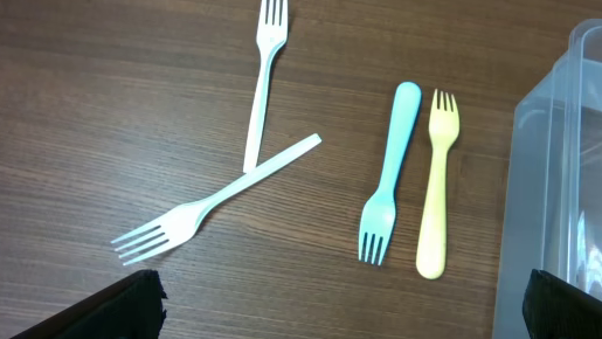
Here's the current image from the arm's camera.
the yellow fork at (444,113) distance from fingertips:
10.0 in.
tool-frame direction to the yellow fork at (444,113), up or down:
Down.
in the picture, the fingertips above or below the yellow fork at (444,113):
Below.
